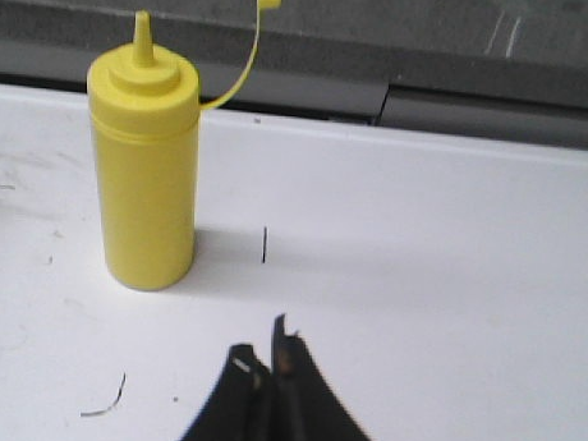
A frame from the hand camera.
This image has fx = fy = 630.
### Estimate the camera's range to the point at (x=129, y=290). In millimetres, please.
About 441 millimetres from the camera.

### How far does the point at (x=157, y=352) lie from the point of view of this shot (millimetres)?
Looks like 413 millimetres.

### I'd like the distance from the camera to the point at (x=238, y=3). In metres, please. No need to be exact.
0.57 metres or so.

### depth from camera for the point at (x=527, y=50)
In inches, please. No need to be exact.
The point at (x=527, y=50) sits about 22 inches away.

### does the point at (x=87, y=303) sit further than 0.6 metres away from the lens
nope

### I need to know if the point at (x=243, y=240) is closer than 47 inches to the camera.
yep

